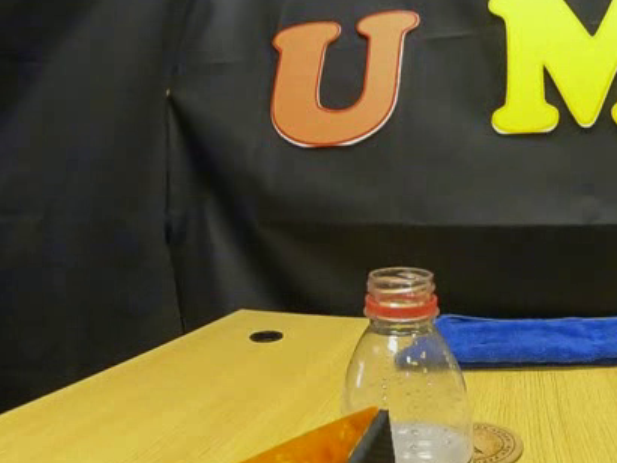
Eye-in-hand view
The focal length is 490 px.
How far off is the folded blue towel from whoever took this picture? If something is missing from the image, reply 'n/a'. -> Around 513 mm.
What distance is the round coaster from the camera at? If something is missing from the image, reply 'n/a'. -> Maybe 332 mm.
